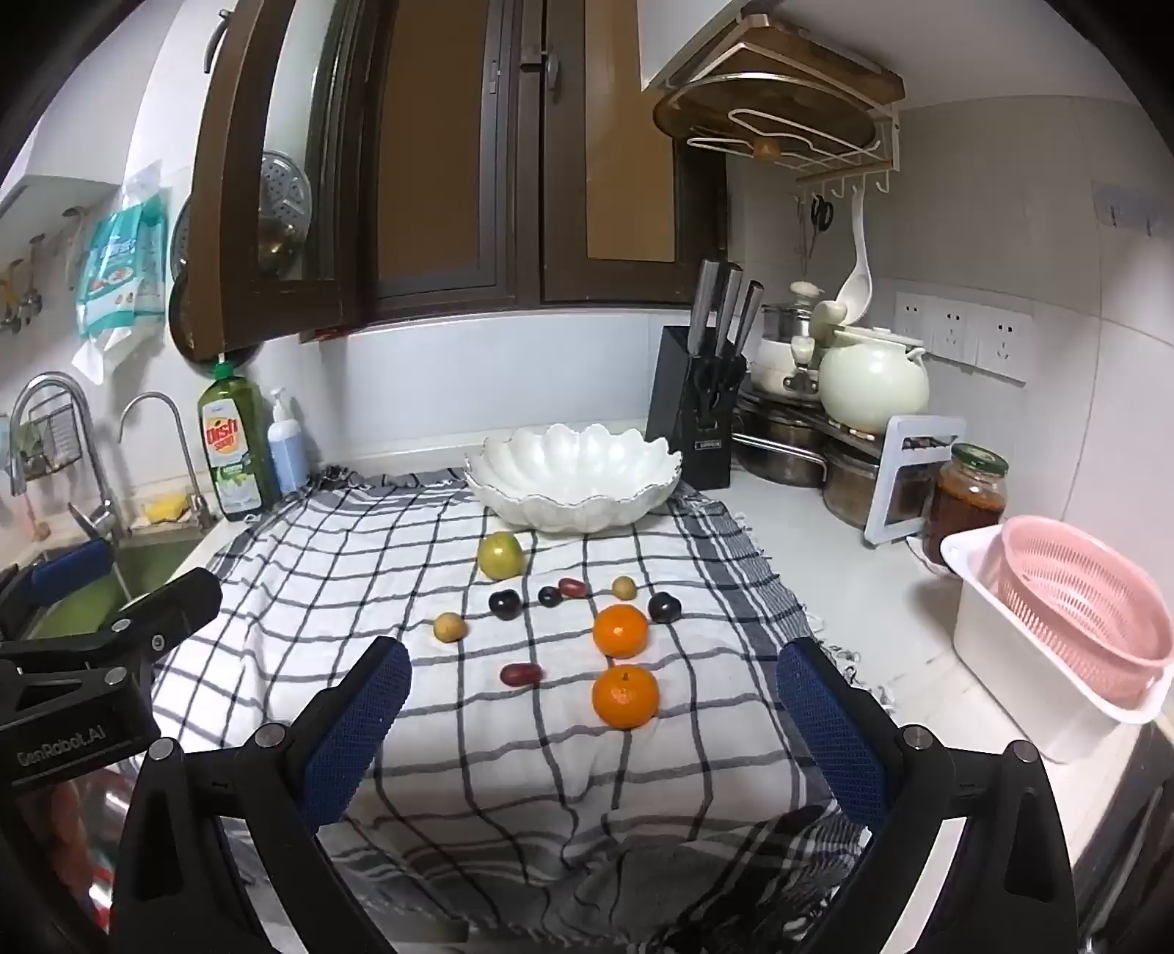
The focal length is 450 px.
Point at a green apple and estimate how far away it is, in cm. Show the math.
Location: (501, 556)
Endpoints: (477, 563), (522, 548)
Apparent size = √((522 - 477)² + (563 - 548)²) = 47 px
Physical size ≈ 4.7 cm
Distance from the camera = focal length · physical size / apparent size = 450 · 4.7 / 47 = 45.0 cm
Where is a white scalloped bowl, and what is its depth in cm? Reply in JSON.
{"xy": [580, 470], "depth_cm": 68.7}
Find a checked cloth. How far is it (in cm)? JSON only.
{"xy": [412, 544], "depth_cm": 51.8}
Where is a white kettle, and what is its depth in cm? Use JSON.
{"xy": [874, 386], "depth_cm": 45.2}
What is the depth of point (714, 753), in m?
0.261
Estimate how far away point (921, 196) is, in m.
0.432
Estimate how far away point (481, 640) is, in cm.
37.1
